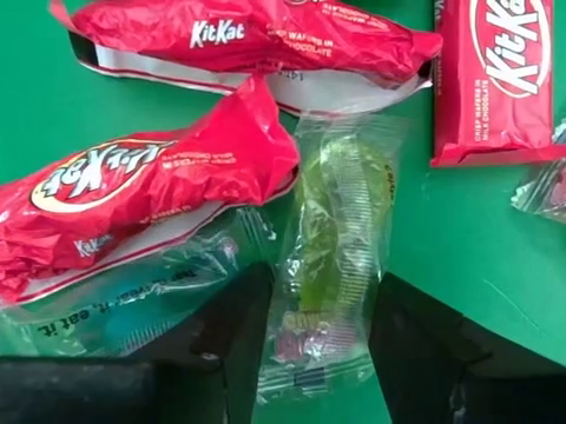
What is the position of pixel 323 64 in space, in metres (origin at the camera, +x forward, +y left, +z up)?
(0.093, -0.010, 0.036)

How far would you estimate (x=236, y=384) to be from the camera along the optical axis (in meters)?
0.067

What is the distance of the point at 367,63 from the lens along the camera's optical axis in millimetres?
94

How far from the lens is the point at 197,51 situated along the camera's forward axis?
0.090 m

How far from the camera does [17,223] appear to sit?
8.5cm

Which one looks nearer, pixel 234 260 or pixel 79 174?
pixel 79 174

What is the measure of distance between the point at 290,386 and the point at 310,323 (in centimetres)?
2.2

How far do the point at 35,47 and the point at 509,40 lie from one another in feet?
0.423

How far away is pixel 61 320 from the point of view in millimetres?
99

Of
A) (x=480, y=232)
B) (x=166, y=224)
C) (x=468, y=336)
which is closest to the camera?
(x=468, y=336)

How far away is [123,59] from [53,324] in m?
0.073

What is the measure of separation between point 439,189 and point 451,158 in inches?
0.43

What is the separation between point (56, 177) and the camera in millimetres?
87

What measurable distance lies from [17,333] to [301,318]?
0.250 feet

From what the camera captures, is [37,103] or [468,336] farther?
[37,103]

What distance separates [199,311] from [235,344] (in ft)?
0.043

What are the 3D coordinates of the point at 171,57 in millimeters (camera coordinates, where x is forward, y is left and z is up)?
(91, 27, 37)

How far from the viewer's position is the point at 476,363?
0.058m

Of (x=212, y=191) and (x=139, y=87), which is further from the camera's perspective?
(x=139, y=87)

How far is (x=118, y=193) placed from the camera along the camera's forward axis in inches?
3.31

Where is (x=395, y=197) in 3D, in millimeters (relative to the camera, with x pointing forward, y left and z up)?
(112, -32, 4)

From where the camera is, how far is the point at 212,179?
8.5 centimetres

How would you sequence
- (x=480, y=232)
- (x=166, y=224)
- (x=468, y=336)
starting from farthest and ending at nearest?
(x=480, y=232) → (x=166, y=224) → (x=468, y=336)
